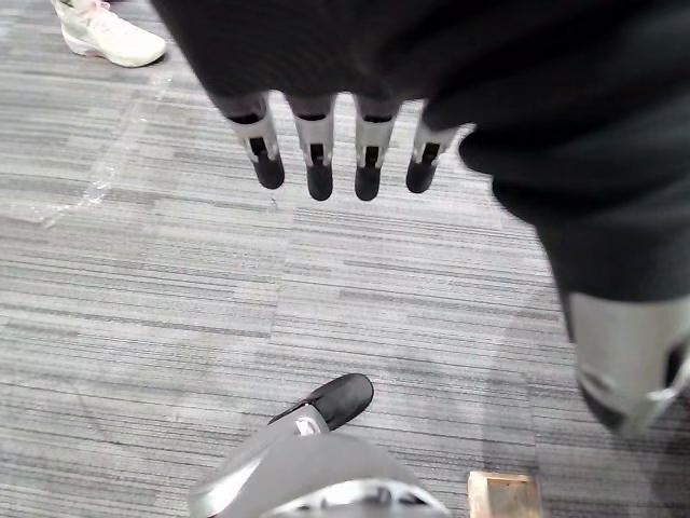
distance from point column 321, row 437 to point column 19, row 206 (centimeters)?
81.6 centimeters

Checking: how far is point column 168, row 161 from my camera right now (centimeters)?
70.1 centimeters

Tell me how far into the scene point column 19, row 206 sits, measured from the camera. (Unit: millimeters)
638 millimeters

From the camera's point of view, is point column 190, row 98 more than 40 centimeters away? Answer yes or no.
yes

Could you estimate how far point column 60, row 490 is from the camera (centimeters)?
46.2 centimeters

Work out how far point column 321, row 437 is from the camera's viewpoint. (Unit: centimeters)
18.1 centimeters

